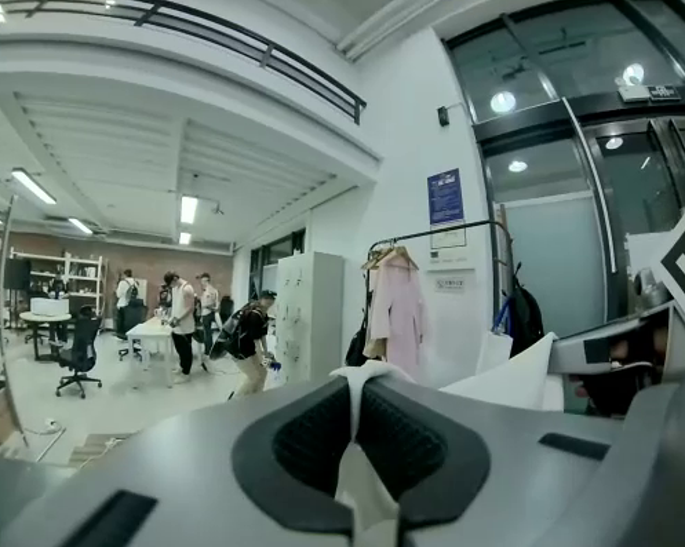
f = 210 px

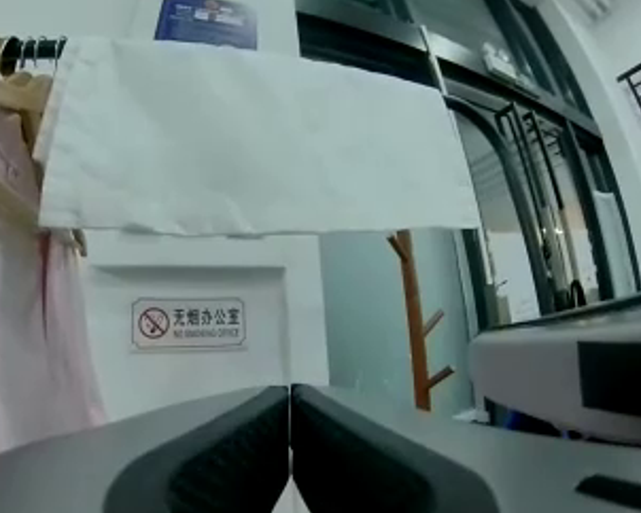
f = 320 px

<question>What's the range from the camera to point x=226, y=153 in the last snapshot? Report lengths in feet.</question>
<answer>1.0 feet.</answer>
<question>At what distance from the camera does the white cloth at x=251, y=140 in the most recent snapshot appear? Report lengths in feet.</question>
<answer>1.0 feet.</answer>
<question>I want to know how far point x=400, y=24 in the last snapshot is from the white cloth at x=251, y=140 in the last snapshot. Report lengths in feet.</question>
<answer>6.7 feet.</answer>
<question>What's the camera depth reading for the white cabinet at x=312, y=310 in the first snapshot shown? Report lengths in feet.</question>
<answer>7.2 feet.</answer>
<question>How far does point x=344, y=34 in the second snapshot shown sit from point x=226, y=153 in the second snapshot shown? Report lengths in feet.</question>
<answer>5.6 feet.</answer>
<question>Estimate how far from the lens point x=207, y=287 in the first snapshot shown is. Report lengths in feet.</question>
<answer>12.8 feet.</answer>
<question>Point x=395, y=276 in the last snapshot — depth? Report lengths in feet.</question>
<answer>4.5 feet.</answer>
